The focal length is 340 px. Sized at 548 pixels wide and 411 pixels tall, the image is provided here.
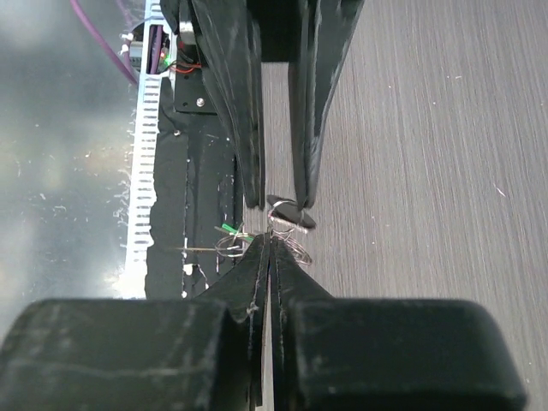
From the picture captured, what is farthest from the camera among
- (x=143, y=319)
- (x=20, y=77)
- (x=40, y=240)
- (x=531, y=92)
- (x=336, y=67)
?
(x=531, y=92)

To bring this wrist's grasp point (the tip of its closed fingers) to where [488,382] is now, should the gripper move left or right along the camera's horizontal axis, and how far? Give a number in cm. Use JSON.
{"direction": "right", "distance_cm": 2.2}

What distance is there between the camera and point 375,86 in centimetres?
49.7

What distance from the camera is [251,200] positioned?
0.14 m

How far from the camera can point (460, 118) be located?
0.50m

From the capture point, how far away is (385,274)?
0.44 meters

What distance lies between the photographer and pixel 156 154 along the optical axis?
42.8cm

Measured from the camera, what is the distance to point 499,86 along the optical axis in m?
0.53

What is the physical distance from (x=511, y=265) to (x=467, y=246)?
70 millimetres

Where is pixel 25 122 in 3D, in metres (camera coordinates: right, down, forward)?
(-0.314, -0.104, 0.417)

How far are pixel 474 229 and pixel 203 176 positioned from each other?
38.1cm

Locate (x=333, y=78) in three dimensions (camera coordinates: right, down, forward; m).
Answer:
(0.022, -0.047, 0.124)

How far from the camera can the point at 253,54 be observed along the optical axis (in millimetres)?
122

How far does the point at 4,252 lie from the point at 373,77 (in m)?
0.53

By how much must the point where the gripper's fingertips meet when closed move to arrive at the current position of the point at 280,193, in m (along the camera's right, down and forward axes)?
(0.009, -0.034, 0.293)

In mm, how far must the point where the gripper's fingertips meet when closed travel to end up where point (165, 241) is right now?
291

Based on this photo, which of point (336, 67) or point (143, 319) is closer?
point (143, 319)

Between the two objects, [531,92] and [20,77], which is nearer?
[20,77]

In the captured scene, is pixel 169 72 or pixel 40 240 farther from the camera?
pixel 169 72

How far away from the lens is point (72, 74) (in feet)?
1.44

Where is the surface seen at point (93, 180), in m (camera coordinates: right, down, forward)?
(-0.225, -0.031, 0.412)

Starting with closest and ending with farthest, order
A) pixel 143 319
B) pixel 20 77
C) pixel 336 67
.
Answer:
1. pixel 143 319
2. pixel 336 67
3. pixel 20 77

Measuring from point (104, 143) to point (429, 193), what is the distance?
44.2cm

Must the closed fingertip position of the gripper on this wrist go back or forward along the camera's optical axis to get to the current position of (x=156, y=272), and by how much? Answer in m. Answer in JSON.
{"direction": "forward", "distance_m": 0.249}

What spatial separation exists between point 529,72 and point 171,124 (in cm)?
57.2

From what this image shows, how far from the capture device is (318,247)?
1.420ft

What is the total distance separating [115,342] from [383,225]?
0.45 metres
